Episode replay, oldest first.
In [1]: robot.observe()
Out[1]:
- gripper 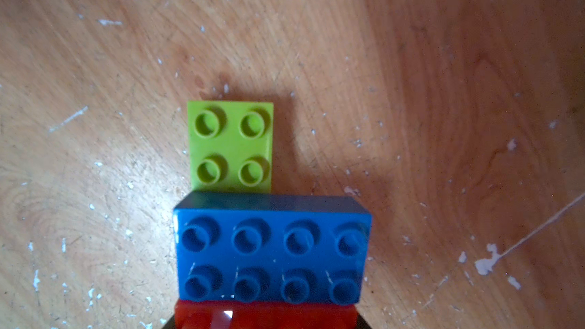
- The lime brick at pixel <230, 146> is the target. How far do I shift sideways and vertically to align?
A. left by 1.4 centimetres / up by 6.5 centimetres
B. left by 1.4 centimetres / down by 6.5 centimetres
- A. left by 1.4 centimetres / up by 6.5 centimetres
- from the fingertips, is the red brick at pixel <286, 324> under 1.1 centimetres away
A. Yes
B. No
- B. No
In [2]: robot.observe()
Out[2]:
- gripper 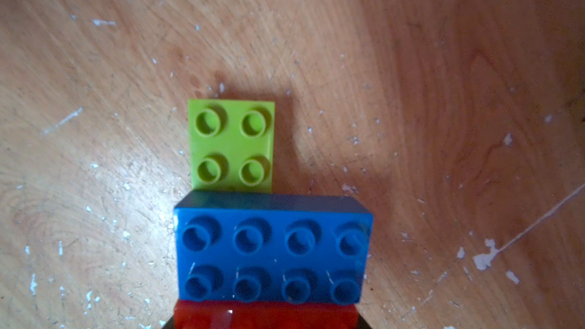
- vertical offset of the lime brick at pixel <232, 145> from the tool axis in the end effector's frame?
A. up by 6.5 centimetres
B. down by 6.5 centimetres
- A. up by 6.5 centimetres
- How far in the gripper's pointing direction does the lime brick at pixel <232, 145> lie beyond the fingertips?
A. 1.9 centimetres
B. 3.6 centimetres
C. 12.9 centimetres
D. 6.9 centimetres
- A. 1.9 centimetres
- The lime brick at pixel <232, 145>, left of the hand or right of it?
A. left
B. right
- A. left
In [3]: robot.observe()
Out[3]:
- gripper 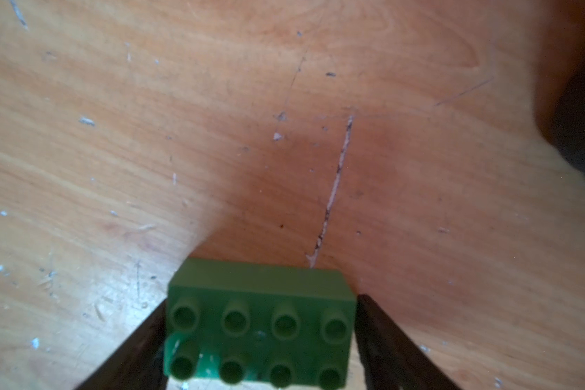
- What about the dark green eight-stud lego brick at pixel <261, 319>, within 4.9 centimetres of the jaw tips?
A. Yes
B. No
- A. Yes
